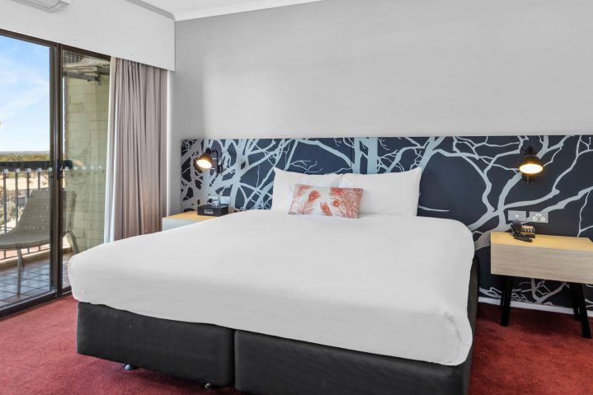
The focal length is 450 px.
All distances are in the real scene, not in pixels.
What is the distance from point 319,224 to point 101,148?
7.09 ft

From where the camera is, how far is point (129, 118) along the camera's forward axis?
4.07 meters

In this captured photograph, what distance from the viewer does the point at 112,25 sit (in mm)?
3736

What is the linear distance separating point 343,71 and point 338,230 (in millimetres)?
1659

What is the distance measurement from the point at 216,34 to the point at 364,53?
1.54 meters

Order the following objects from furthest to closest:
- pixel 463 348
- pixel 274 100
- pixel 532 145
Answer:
1. pixel 274 100
2. pixel 532 145
3. pixel 463 348

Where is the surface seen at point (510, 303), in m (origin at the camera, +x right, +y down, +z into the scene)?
(1.48, 0.73, 3.25)

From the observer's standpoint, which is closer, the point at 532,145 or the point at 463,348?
the point at 463,348

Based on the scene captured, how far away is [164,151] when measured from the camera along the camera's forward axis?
4.58 metres

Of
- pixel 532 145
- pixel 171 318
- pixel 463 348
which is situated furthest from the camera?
pixel 532 145

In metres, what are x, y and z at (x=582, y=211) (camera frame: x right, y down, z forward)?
(2.03, 0.09, 3.32)

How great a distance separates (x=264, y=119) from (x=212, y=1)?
1.22 m

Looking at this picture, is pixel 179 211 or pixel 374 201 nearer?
pixel 374 201

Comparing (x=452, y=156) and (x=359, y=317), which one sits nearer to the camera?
(x=359, y=317)

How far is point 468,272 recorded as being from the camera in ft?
7.72

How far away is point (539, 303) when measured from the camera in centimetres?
349

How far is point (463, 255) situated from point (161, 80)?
3.40 metres

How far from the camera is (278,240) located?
8.58 ft

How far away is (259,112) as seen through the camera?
4.25 meters

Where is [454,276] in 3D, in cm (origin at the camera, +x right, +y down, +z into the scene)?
(70, 35, 208)

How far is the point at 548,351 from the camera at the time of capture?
9.18 feet

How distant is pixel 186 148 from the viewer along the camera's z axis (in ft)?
14.8

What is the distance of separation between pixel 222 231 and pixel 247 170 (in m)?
1.42
